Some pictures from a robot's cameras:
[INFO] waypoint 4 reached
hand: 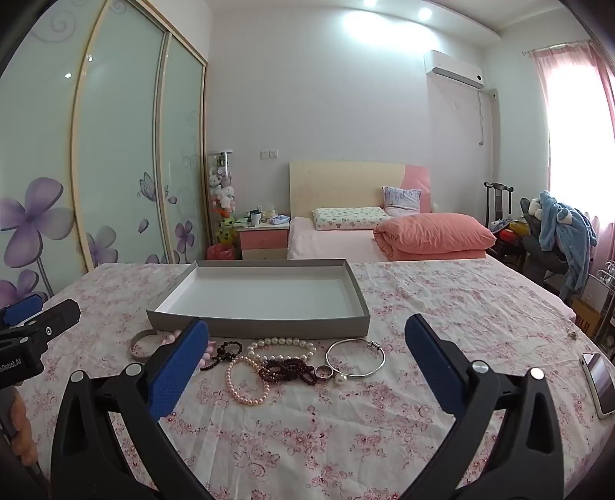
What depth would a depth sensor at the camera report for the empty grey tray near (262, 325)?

0.29 m.

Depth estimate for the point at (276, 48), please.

1.84 m.

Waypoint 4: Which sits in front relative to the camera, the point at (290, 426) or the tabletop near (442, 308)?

The point at (290, 426).

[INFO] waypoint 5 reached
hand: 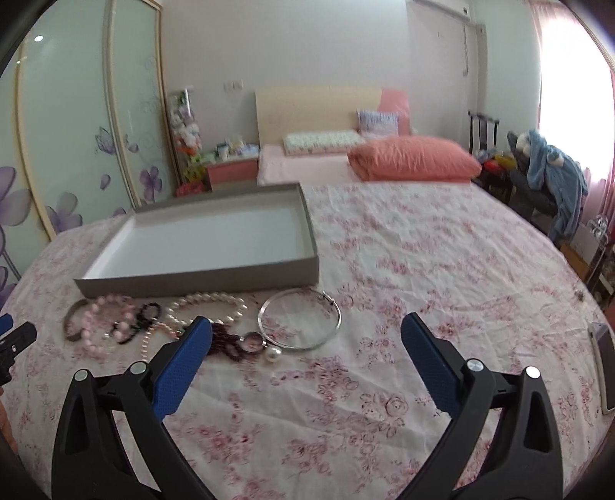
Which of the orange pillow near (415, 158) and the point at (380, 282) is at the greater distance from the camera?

The orange pillow near (415, 158).

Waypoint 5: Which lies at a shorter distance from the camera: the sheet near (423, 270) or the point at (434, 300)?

The point at (434, 300).

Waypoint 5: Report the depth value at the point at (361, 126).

1.97 m.

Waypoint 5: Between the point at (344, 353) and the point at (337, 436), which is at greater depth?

The point at (344, 353).

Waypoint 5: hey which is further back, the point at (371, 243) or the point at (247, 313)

The point at (371, 243).

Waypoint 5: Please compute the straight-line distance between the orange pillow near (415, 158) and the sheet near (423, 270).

1.04 m.

